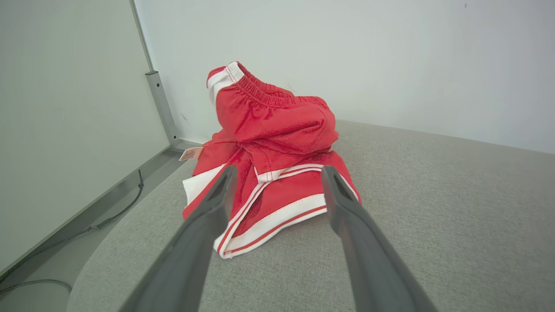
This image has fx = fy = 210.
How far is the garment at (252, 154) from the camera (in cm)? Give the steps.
True span ~ 20.3 cm
Edges: (213, 70), (287, 226)
Span in pixels = sqrt((287 - 213)**2 + (226 - 70)**2) = 173 px
Depth = focal length * true span / span in pixels = 210 * 20.3 / 173 = 24.6 cm
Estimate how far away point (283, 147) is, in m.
0.258
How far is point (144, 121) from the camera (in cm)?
73.1
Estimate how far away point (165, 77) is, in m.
0.761
